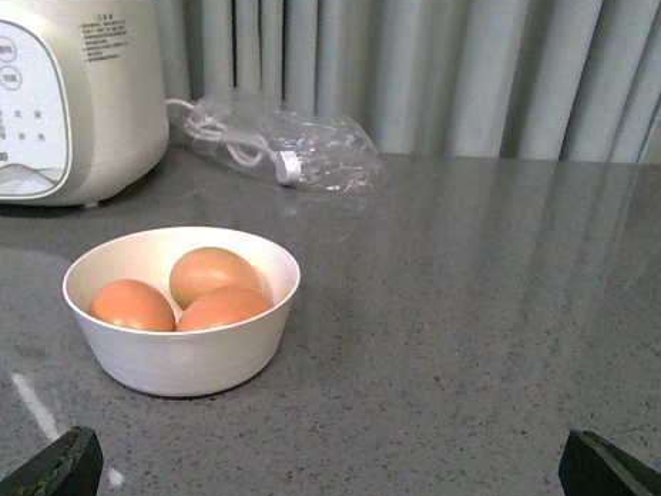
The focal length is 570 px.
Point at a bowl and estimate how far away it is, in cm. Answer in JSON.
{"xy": [205, 361], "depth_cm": 25.6}
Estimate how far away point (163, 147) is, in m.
0.562
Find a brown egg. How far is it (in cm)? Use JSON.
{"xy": [133, 304], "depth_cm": 27.2}
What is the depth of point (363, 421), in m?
0.266
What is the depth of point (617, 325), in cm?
34.5
